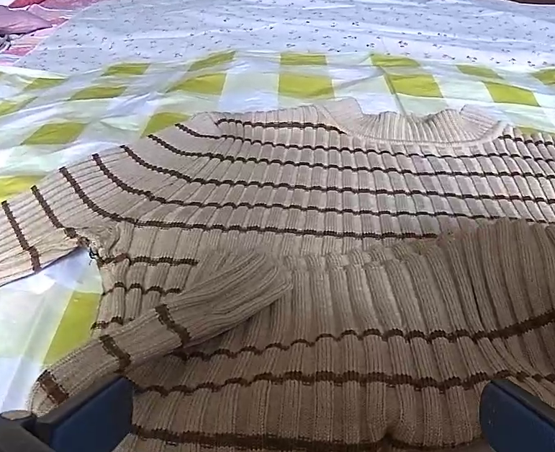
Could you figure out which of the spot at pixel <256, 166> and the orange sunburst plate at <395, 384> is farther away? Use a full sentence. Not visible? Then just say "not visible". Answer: not visible
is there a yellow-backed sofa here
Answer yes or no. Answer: No
